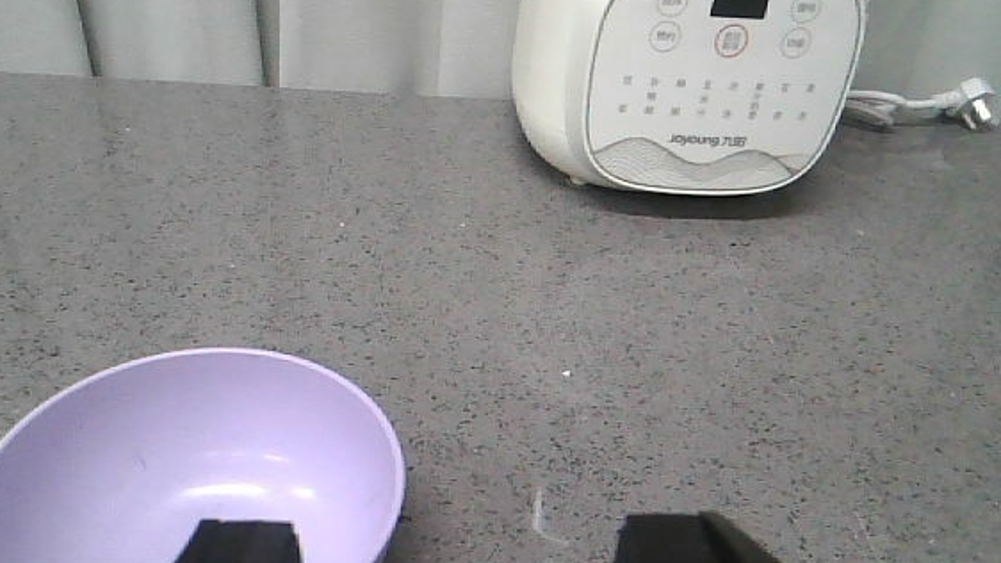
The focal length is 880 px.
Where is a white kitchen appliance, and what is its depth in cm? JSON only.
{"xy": [679, 68], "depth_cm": 49.5}
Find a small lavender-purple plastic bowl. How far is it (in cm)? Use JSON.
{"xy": [89, 497], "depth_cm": 31.7}
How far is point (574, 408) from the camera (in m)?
0.408
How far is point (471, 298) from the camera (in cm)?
47.6
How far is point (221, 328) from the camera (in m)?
0.443
